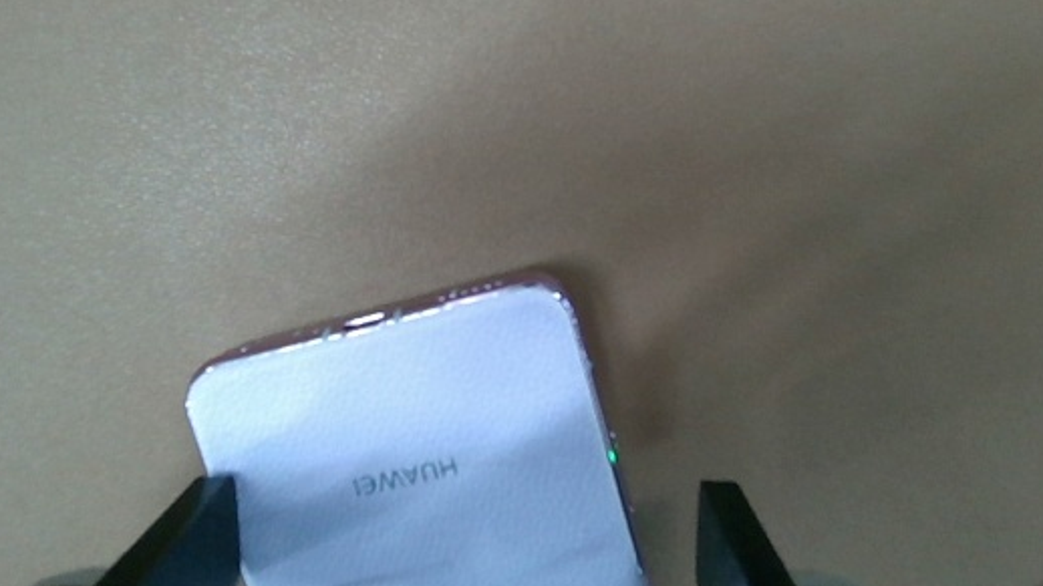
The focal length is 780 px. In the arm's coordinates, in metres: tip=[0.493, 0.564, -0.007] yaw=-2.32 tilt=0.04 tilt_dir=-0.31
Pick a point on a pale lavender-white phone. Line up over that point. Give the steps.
Pale lavender-white phone: pixel (417, 450)
Spot straight below the gripper: (477, 500)
Offset right in the picture: about -0.009 m
Offset up in the picture: about 0.019 m
Picture right, in the arm's axes = (cos(yaw), sin(yaw)) = (cos(-2.32), sin(-2.32)) = (-0.681, -0.732)
Picture up, in the arm's axes = (-sin(yaw), cos(yaw)) = (0.732, -0.681)
Move = offset right * picture right + offset up * picture up = -0.009 * (-0.681, -0.732) + 0.019 * (0.732, -0.681) = (0.020, -0.006) m
Target = tip + move = (0.493, 0.564) + (0.020, -0.006) = (0.513, 0.558) m
Distance to move = sqrt(0.020^2 + (-0.006)^2) = 0.021 m
Lined up to begin with (within 0.02 m)? 0.021 >= 0.02, so no
